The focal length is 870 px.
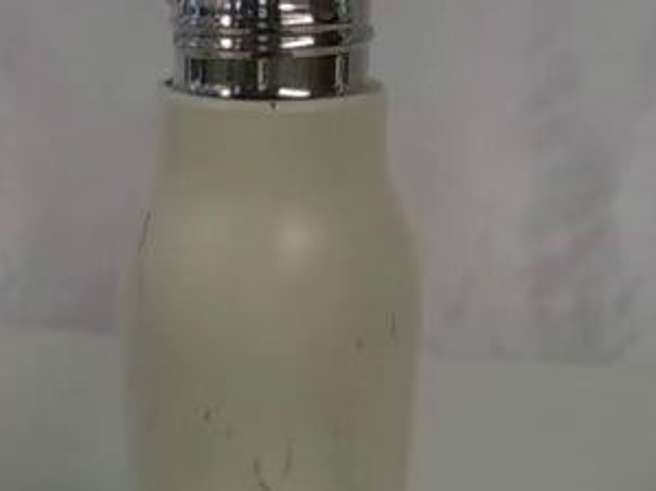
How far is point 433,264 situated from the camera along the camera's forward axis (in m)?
0.576

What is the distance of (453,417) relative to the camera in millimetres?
458

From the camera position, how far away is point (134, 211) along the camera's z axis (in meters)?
0.579

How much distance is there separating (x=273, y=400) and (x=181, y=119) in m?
0.057

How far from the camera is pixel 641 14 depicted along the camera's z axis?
0.521m

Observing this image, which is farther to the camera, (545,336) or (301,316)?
(545,336)

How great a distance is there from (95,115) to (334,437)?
1.436ft

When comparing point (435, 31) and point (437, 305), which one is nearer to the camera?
point (435, 31)

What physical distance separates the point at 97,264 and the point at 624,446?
1.163 ft

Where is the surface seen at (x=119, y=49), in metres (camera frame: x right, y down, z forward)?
(-0.133, -0.125, 0.544)

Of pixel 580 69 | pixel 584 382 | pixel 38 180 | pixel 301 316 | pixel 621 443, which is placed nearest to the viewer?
pixel 301 316

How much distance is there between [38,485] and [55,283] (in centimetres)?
24.5

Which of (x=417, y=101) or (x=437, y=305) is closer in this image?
(x=417, y=101)

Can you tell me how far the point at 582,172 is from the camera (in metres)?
0.551

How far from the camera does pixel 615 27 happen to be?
52.4 centimetres

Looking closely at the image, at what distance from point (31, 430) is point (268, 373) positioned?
0.304 metres

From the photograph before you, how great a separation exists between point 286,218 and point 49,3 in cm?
44.1

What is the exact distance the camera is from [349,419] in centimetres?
16.9

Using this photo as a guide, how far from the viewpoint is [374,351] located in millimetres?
167

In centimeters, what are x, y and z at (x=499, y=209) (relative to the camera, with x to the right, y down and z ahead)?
(10.6, -2.2, 56.1)

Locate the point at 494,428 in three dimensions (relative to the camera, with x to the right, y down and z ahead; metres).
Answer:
(0.084, 0.093, 0.447)

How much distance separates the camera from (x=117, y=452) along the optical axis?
0.408 metres

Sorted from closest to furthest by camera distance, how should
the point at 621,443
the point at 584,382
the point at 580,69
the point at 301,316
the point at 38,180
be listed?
1. the point at 301,316
2. the point at 621,443
3. the point at 584,382
4. the point at 580,69
5. the point at 38,180
